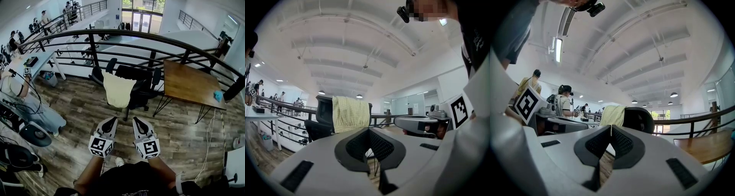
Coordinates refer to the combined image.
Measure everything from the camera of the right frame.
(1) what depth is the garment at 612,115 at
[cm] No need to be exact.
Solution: 21 centimetres
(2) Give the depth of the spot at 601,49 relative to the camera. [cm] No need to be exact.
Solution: 189 centimetres
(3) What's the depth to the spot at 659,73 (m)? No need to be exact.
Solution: 2.74 metres
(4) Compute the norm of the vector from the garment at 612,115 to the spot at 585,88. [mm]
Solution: 4065 millimetres
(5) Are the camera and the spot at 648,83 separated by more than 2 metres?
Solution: Yes
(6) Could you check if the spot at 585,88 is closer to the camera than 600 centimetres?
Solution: Yes
